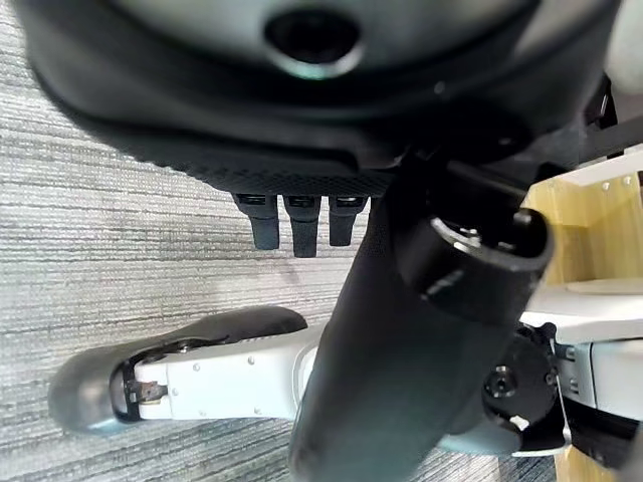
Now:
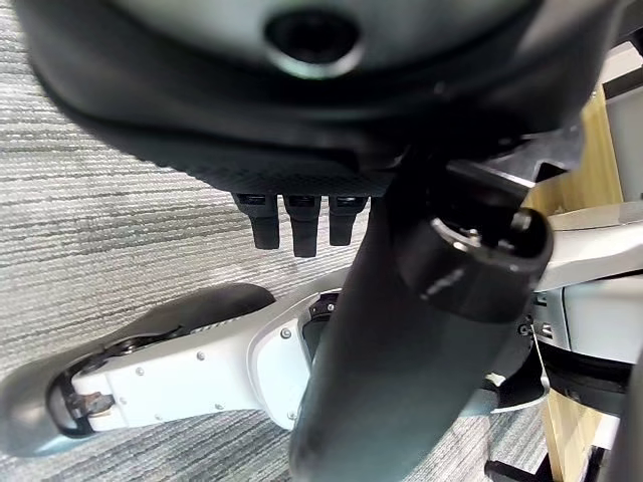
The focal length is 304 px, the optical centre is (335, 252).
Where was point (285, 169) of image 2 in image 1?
on the gripper
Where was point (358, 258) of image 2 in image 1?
on the gripper
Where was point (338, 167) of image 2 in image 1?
on the gripper
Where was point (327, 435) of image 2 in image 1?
on the gripper
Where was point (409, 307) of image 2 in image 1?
on the gripper
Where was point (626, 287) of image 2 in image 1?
out of view
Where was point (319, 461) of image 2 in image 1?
on the gripper
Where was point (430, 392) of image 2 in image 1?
on the gripper
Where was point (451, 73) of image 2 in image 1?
on the gripper
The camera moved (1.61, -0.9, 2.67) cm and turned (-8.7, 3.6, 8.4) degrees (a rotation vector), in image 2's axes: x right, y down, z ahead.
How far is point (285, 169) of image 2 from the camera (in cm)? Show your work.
Match in image 1: it moves with the camera, so can't triangulate
Depth by eye ≈ 6.8 cm
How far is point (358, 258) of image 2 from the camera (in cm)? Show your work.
Match in image 1: it moves with the camera, so can't triangulate
Depth by eye ≈ 6.9 cm
